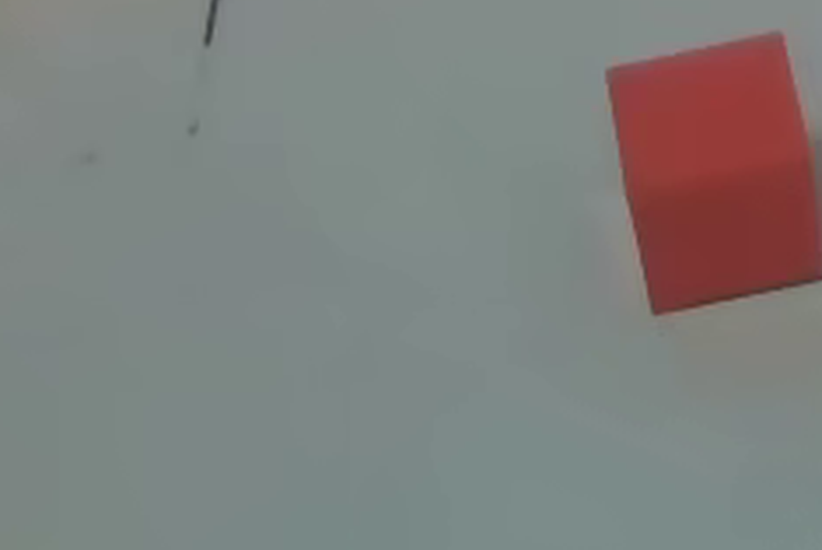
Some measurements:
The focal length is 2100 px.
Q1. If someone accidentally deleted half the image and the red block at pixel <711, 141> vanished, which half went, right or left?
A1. Right

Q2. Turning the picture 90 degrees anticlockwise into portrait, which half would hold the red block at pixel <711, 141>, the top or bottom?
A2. Top

